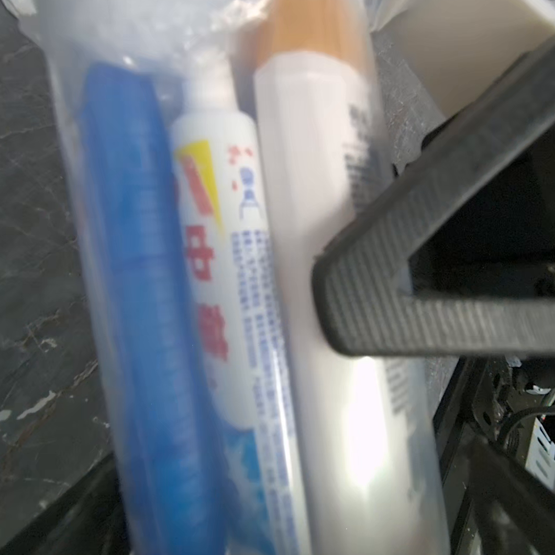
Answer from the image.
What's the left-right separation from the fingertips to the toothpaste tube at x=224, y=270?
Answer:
For the toothpaste tube at x=224, y=270: 0.014 m to the left.
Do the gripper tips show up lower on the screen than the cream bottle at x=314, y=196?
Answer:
Yes.
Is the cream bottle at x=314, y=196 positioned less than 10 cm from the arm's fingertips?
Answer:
yes
